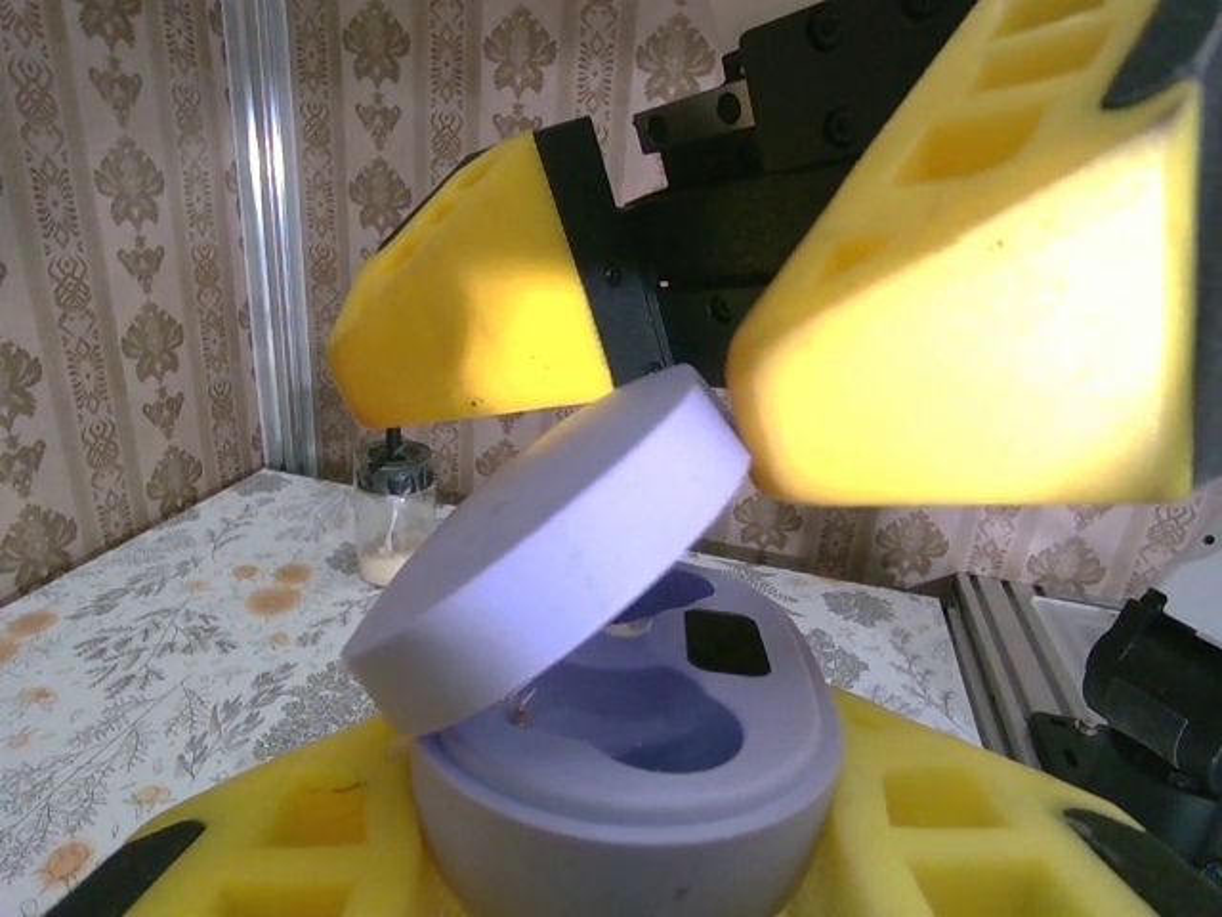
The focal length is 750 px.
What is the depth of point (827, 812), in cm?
6.0
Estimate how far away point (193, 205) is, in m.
0.679
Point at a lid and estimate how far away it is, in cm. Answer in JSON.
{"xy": [592, 514], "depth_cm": 5.5}
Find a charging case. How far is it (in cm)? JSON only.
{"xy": [617, 717], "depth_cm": 6.9}
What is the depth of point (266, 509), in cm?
72.5
